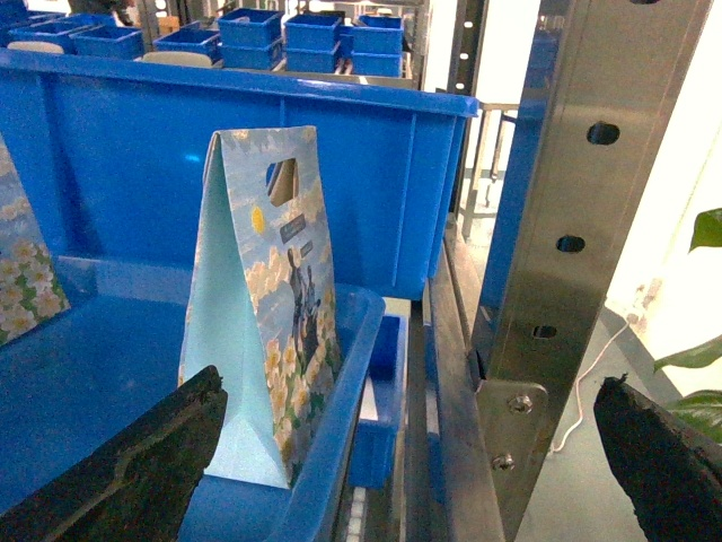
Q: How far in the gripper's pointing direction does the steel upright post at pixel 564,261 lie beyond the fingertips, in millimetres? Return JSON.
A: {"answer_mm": 109}
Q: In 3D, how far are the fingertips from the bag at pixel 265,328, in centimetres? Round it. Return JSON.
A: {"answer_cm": 10}
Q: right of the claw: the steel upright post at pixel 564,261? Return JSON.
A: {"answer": true}
